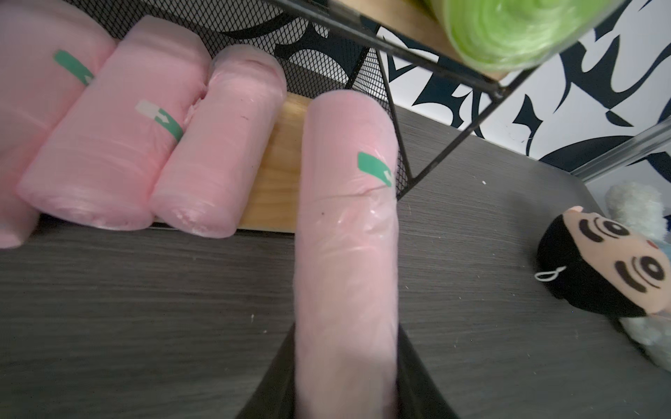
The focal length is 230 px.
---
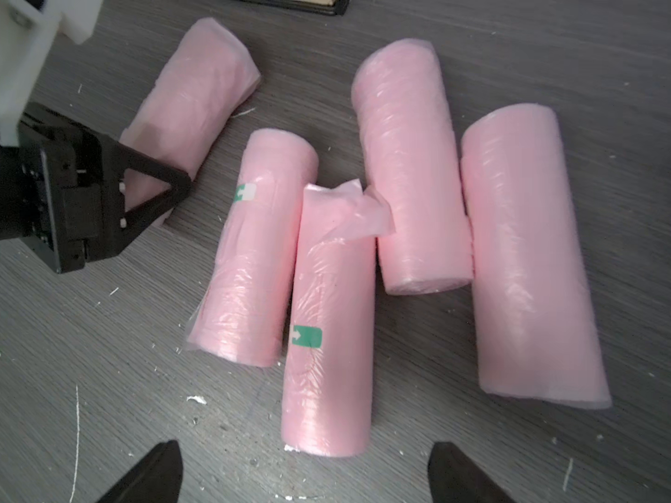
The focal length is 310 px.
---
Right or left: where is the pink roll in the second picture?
Right.

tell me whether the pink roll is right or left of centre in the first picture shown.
Left.

